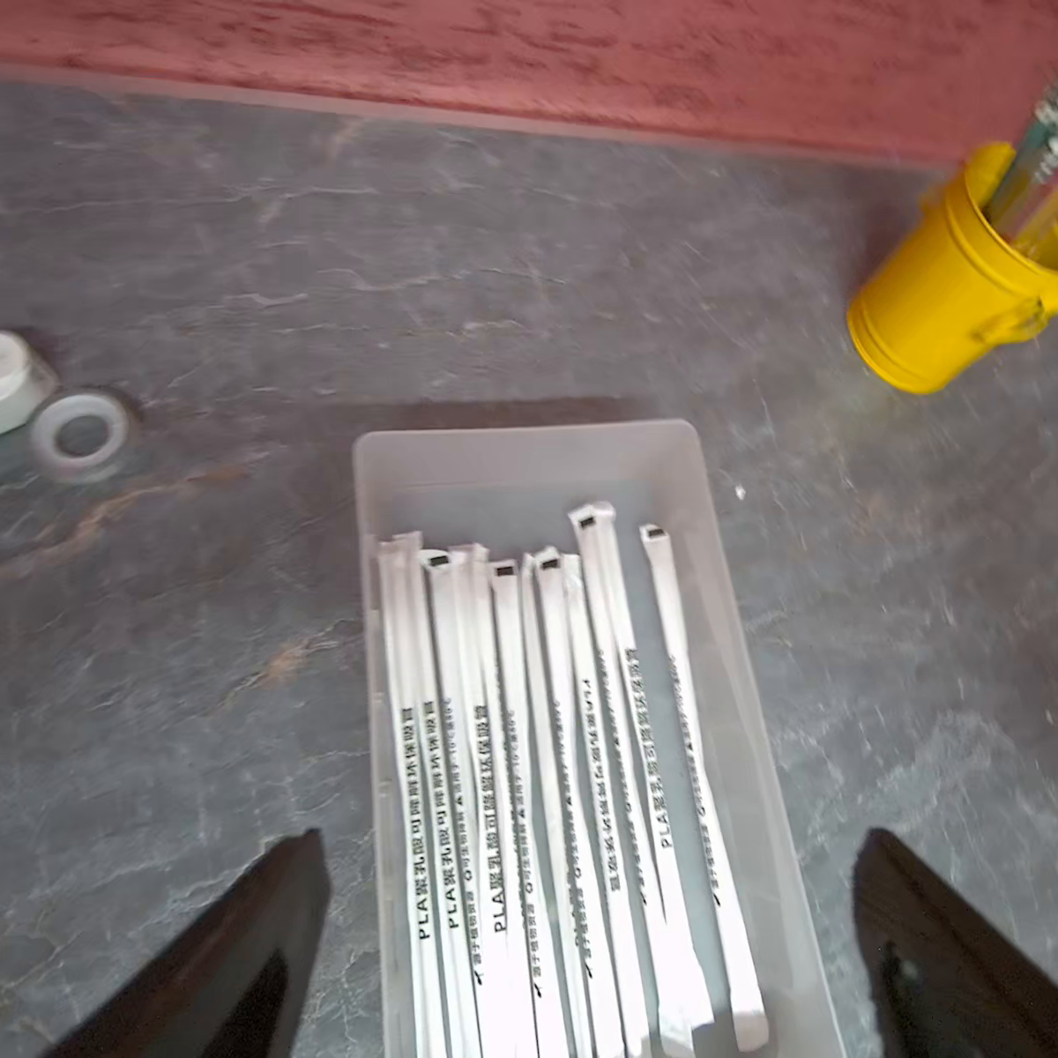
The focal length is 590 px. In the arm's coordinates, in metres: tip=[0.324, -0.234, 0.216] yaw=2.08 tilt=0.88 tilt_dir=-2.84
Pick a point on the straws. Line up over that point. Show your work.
Straws: pixel (542, 733)
Where the gripper would land: (480, 808)
Offset right in the image ≈ 0.028 m
Offset up in the image ≈ 0.031 m
Image right, in the arm's axes = (cos(yaw), sin(yaw)) = (cos(2.08), sin(2.08)) = (-0.487, 0.873)
Image up, in the arm's axes = (-sin(yaw), cos(yaw)) = (-0.873, -0.487)
Move = offset right * image right + offset up * image up = 0.028 * (-0.487, 0.873) + 0.031 * (-0.873, -0.487) = (-0.041, 0.009) m
New position = tip + move = (0.324, -0.234) + (-0.041, 0.009) = (0.283, -0.225) m
Distance to move = sqrt((-0.041)^2 + 0.009^2) = 0.042 m
Already lined up (within 0.02 m)? 0.042 >= 0.02, so no
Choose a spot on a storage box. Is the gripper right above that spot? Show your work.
Storage box: pixel (531, 468)
Where the gripper would land: (480, 808)
Offset right in the image ≈ 0.016 m
Offset up in the image ≈ 0.163 m
Image right, in the arm's axes = (cos(yaw), sin(yaw)) = (cos(2.08), sin(2.08)) = (-0.487, 0.873)
Image up, in the arm's axes = (-sin(yaw), cos(yaw)) = (-0.873, -0.487)
Move = offset right * image right + offset up * image up = 0.016 * (-0.487, 0.873) + 0.163 * (-0.873, -0.487) = (-0.150, -0.065) m
New position = tip + move = (0.324, -0.234) + (-0.150, -0.065) = (0.174, -0.299) m
Distance to move = sqrt((-0.150)^2 + (-0.065)^2) = 0.163 m
Lined up (within 0.02 m)? 0.163 >= 0.02, so no
